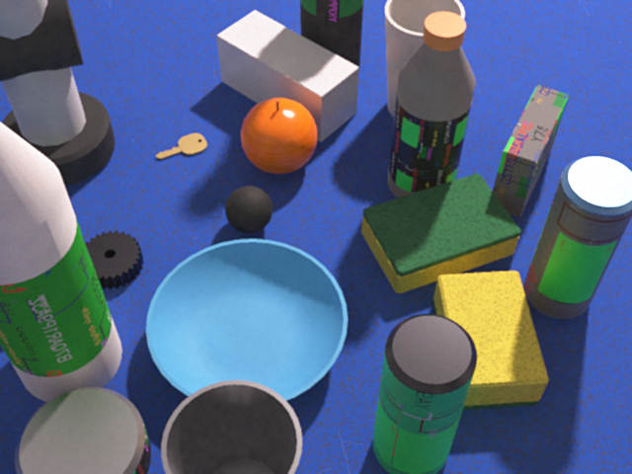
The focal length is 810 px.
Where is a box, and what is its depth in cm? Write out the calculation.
Pixel: (287, 70)
Edge pixels: (222, 32), (355, 114)
Span in pixels = √((355 − 222)² + (114 − 32)²) = 156 px
Actual span ≈ 14.7 cm
Distance = focal length × actual span ÷ span in pixels = 810 × 14.7 ÷ 156 = 76.3 cm
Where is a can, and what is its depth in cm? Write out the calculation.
Pixel: (579, 236)
Edge pixels: (544, 225), (615, 250)
Span in pixels = √((615 − 544)² + (250 − 225)²) = 75 px
Actual span ≈ 5.1 cm
Distance = focal length × actual span ÷ span in pixels = 810 × 5.1 ÷ 75 = 55.1 cm
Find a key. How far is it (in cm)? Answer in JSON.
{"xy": [187, 146], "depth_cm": 74.8}
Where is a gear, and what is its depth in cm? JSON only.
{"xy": [115, 258], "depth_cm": 65.2}
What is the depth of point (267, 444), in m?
0.537
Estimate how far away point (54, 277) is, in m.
0.487
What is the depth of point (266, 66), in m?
0.740
